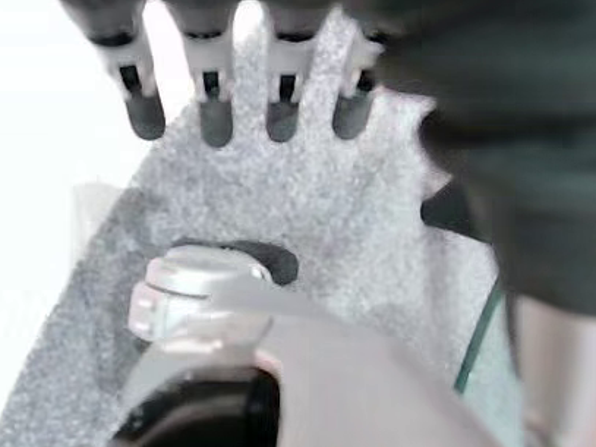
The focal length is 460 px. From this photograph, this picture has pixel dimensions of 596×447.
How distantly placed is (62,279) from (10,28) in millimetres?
365

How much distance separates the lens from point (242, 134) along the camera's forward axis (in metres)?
0.719

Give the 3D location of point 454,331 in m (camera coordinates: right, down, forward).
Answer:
(0.262, 0.187, 0.808)

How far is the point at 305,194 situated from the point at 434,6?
0.693 metres

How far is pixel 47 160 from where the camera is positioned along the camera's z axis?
24.78 inches

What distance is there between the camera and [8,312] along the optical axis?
1.966 ft

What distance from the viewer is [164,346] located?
134 millimetres

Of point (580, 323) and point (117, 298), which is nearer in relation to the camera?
point (580, 323)

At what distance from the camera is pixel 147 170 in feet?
2.200

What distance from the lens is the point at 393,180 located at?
793mm

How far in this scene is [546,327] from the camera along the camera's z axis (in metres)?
0.096

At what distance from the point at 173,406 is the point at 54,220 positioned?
0.621 m

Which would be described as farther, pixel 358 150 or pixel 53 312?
pixel 358 150

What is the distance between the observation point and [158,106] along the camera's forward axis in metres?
0.156

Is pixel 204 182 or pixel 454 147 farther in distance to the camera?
pixel 204 182

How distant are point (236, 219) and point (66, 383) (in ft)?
1.133

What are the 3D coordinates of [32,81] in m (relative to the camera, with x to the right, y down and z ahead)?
(-0.381, -0.204, 0.631)

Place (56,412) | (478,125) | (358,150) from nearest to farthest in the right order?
(478,125) → (56,412) → (358,150)

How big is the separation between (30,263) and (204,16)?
0.634m

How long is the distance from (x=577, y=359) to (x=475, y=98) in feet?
0.210

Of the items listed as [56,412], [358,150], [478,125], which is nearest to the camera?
[478,125]

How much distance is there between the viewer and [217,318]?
0.566 ft

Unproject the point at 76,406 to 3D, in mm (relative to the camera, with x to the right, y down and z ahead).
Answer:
(-319, 265, 616)
